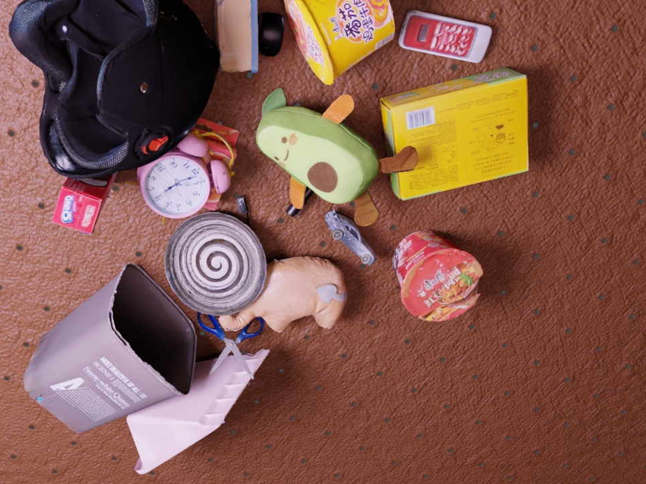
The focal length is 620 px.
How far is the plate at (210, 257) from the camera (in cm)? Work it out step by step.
Opposite edges: (215, 211), (215, 315)
Physical size ≈ 17.6 cm
Size in the image = 315 - 211 = 104 px
Depth = focal length * physical size / size in the image = 620 * 17.6 / 104 = 104.9 cm
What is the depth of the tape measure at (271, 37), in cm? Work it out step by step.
Opposite edges: (272, 12), (269, 56)
Physical size ≈ 6.3 cm
Size in the image = sqrt((272 - 269)^2 + (56 - 12)^2) = 44 px
Depth = focal length * physical size / size in the image = 620 * 6.3 / 44 = 88.8 cm
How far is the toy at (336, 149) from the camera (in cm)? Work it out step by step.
Opposite edges: (259, 149), (415, 149)
Physical size ≈ 23.8 cm
Size in the image = 415 - 259 = 156 px
Depth = focal length * physical size / size in the image = 620 * 23.8 / 156 = 94.6 cm
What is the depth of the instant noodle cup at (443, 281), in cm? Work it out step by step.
Opposite edges: (430, 230), (430, 321)
Physical size ≈ 15.6 cm
Size in the image = 321 - 230 = 91 px
Depth = focal length * physical size / size in the image = 620 * 15.6 / 91 = 106.3 cm
